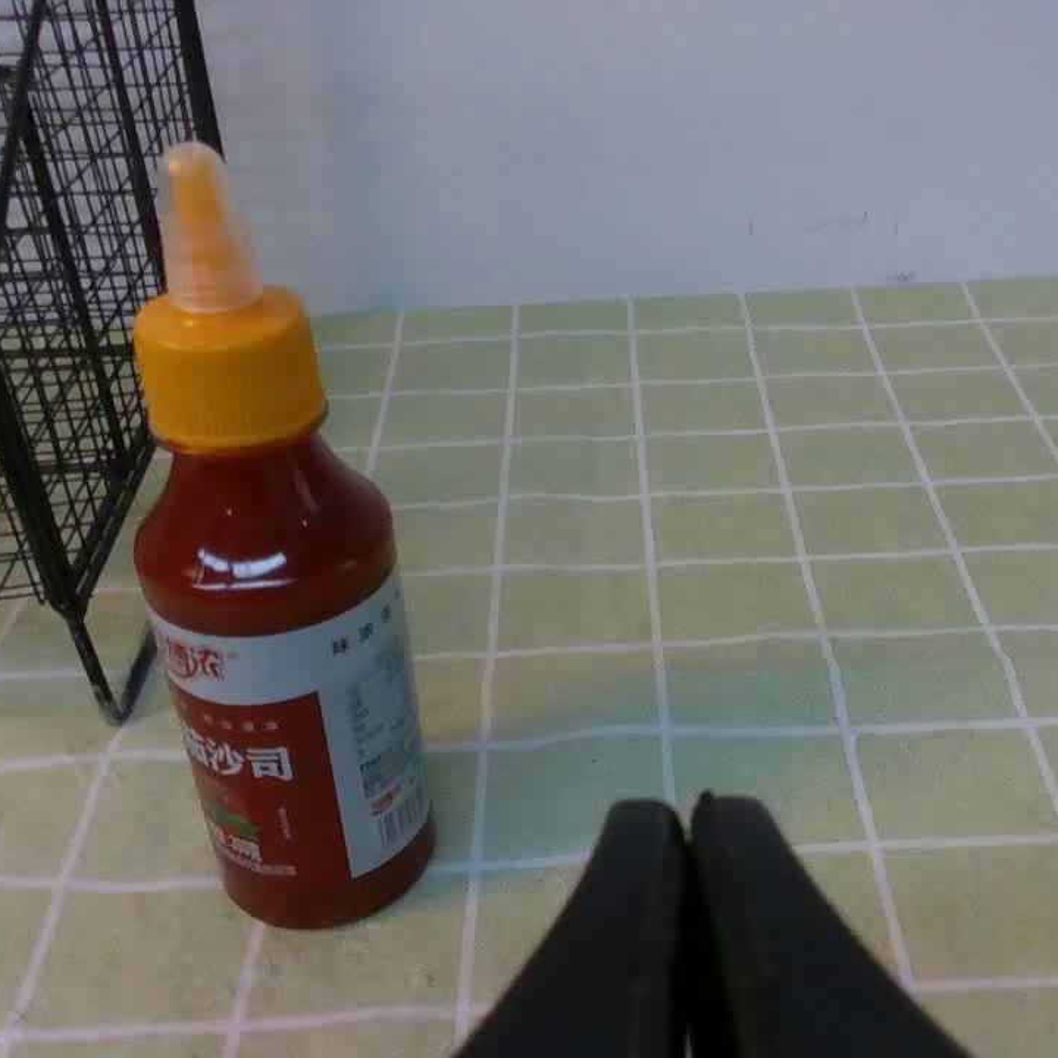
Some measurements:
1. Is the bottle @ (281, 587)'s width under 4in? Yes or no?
yes
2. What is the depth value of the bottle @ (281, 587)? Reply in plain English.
The bottle @ (281, 587) lies at roughly 25.7cm from the camera.
